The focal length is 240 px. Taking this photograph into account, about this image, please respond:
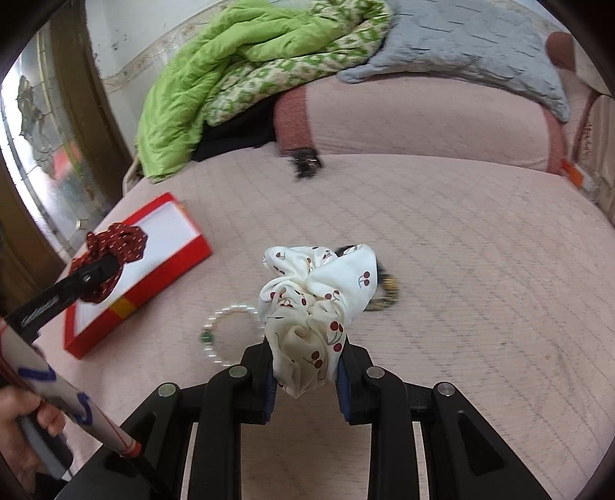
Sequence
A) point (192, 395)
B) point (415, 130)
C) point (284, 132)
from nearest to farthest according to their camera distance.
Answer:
point (192, 395)
point (415, 130)
point (284, 132)

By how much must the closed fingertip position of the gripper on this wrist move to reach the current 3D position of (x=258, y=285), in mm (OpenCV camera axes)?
(-48, -16, 113)

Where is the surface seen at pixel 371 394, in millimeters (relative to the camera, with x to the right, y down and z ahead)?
(23, 44, 70)

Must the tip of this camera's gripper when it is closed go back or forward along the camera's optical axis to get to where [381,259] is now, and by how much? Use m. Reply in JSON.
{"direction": "forward", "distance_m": 0.108}

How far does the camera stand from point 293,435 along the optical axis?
0.444 feet

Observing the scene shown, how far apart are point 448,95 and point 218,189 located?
1.777ft

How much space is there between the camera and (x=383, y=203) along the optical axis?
0.30m

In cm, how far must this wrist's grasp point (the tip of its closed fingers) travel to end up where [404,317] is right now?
10.4

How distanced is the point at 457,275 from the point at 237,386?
0.735 feet

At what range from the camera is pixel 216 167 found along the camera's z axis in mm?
506

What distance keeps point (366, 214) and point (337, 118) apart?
29.8 centimetres

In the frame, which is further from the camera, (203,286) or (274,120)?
(274,120)

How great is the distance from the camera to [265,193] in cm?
38.3

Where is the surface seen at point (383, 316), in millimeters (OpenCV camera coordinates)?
(69, 44, 193)

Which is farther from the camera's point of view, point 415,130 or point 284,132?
point 284,132

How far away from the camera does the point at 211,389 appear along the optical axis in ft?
0.22

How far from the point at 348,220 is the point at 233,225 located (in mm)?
163

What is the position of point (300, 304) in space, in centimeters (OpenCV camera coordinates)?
(-0.1, 1.7, 10.3)

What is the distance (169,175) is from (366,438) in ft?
2.30

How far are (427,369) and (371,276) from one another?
0.10 meters

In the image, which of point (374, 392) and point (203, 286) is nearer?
point (374, 392)

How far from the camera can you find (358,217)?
0.951 feet

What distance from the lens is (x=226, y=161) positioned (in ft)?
1.70

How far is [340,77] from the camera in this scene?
399mm

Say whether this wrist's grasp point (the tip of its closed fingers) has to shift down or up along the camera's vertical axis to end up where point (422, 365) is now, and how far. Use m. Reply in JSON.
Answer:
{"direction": "down", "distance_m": 0.041}

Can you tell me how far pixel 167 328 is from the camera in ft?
0.72

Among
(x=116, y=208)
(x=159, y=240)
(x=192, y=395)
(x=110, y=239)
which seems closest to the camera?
(x=192, y=395)
